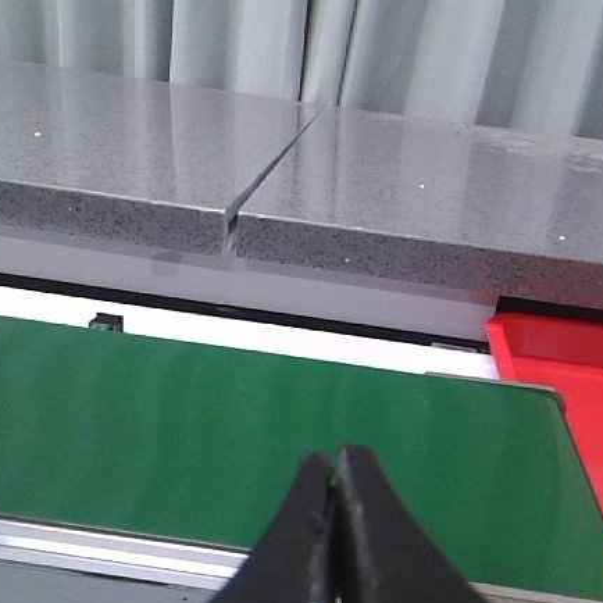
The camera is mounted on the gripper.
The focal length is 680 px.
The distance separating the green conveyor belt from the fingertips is 237 millimetres.
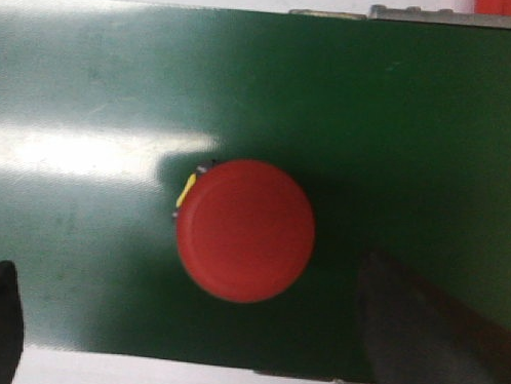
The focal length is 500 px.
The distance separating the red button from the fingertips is 34 millimetres.
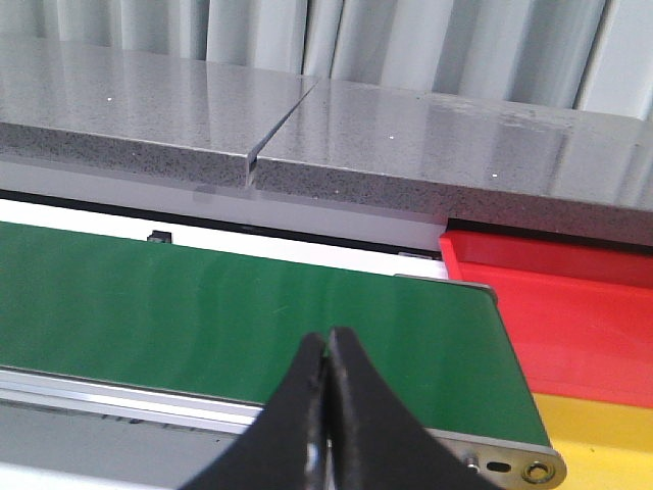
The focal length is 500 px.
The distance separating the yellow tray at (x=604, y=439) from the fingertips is 314 millimetres.
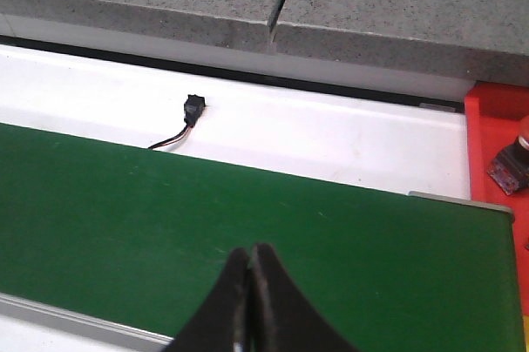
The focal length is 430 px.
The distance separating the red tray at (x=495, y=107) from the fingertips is 440 millimetres.
